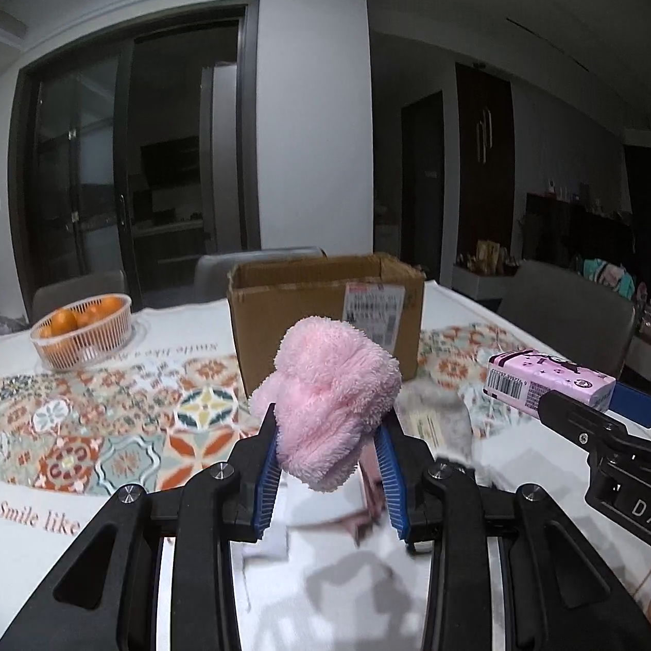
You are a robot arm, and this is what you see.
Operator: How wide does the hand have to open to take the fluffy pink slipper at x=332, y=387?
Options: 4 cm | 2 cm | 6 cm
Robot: 4 cm
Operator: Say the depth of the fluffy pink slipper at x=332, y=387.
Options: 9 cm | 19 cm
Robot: 9 cm
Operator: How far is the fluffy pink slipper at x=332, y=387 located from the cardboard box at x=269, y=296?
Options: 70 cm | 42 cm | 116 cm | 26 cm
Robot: 26 cm
